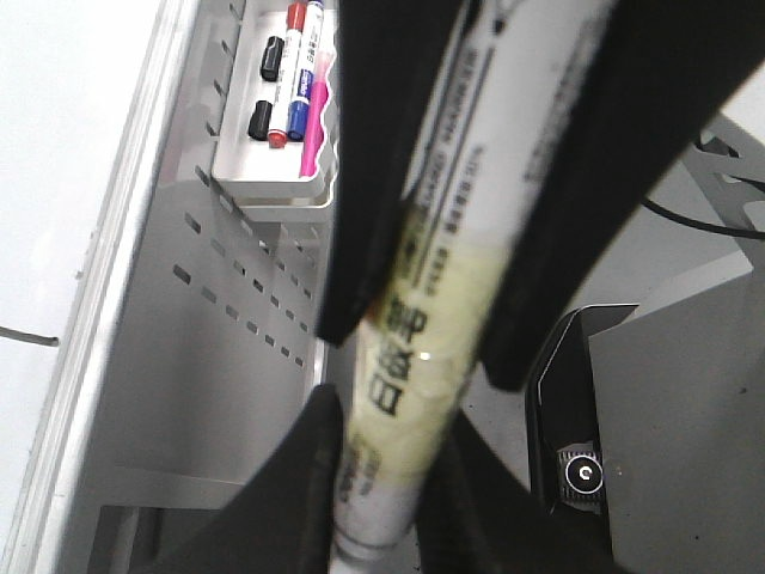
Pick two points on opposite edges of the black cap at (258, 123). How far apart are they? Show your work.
Actual size ≈ 3.3 cm
Opposite edges: (256, 139), (262, 101)
Size in pixels = √((262 - 256)² + (139 - 101)²) = 38 px
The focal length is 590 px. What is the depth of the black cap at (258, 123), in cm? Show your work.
Distance from the camera = focal length × actual size / size in pixels = 590 × 3.3 / 38 = 51.2 cm
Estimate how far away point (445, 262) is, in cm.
7.9
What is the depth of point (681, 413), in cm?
62.0
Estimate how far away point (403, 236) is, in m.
0.08
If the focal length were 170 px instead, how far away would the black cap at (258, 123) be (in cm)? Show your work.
Distance from the camera = focal length × actual size / size in pixels = 170 × 3.3 / 38 = 14.8 cm
